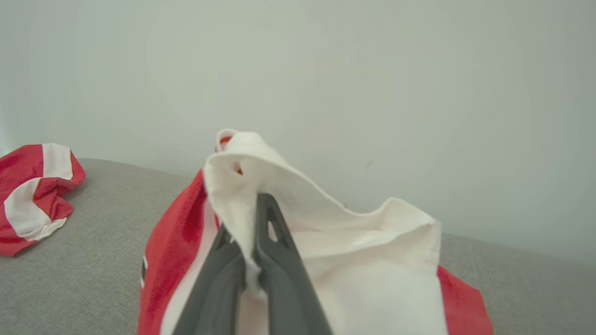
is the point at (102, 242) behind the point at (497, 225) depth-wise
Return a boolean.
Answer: false
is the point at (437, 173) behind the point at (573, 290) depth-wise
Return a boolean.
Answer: true
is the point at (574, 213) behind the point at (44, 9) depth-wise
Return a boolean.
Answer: false
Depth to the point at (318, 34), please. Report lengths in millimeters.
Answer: 457
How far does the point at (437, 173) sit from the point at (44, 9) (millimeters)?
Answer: 841
